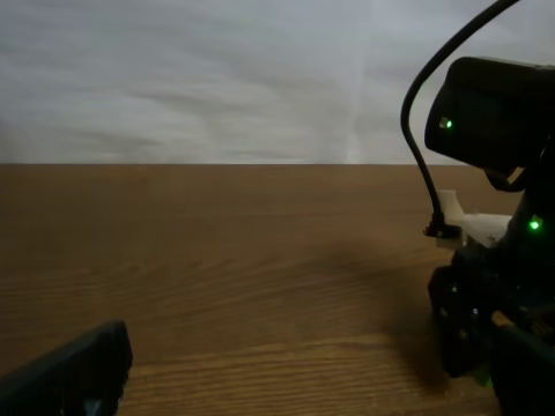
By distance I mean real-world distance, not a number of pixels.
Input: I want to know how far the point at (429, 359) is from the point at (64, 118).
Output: 0.568 meters
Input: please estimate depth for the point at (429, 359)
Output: 0.310 meters
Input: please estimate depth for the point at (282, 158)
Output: 0.653 meters
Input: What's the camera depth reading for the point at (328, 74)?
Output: 0.591 meters
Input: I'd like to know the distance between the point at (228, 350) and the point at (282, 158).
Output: 0.401 meters
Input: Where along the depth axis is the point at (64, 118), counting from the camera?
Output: 0.564 meters
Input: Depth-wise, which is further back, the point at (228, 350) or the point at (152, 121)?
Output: the point at (152, 121)
